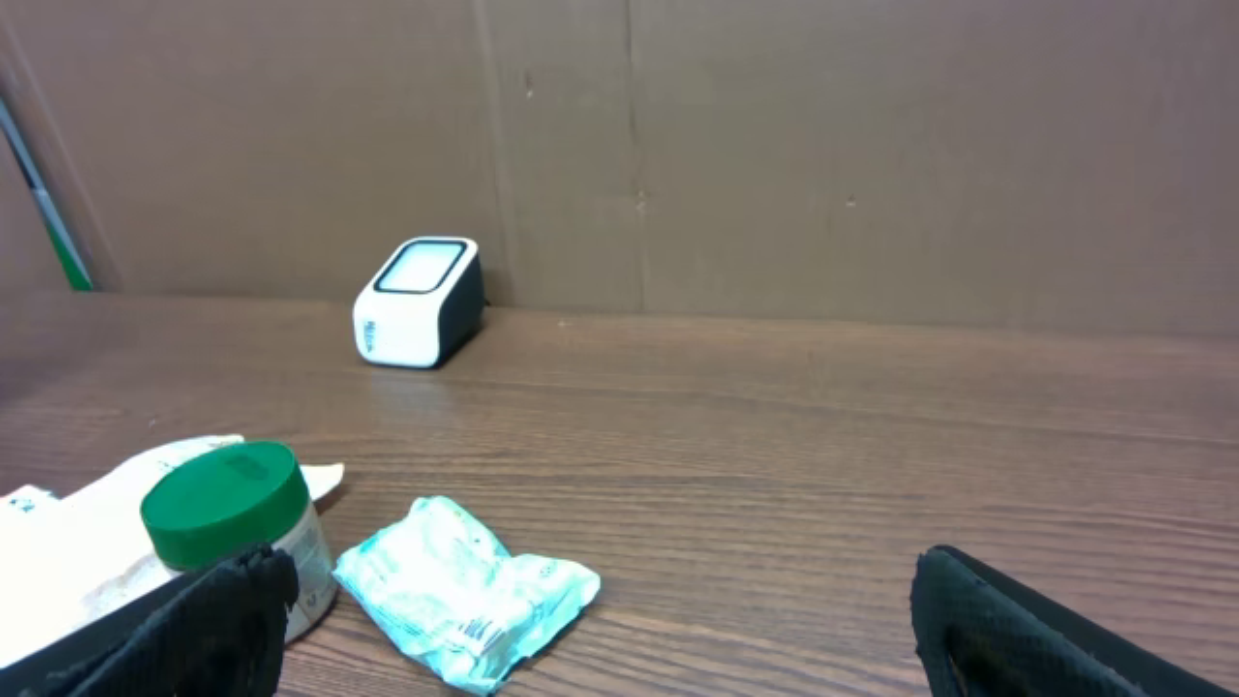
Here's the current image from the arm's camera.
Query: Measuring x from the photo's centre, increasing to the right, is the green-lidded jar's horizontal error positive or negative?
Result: negative
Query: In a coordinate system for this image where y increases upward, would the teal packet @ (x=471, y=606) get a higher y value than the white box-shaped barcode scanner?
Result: no
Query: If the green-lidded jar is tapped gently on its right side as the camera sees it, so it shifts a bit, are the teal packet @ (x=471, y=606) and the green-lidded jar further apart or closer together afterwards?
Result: further apart
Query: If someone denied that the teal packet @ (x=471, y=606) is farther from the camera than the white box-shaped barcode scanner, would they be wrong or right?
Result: right
